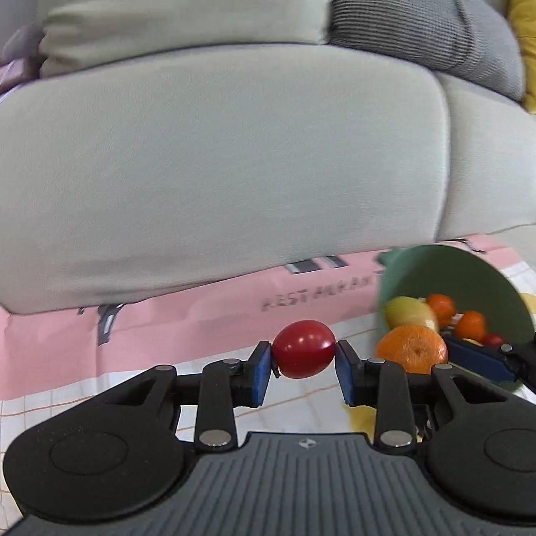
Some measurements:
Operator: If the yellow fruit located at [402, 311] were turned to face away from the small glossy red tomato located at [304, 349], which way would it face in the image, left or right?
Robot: Right
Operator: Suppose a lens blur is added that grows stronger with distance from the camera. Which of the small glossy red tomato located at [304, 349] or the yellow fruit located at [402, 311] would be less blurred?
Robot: The small glossy red tomato
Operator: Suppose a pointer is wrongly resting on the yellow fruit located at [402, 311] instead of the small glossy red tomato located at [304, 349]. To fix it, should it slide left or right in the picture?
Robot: Left
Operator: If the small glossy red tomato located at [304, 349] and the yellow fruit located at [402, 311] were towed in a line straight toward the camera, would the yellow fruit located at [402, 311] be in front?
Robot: No
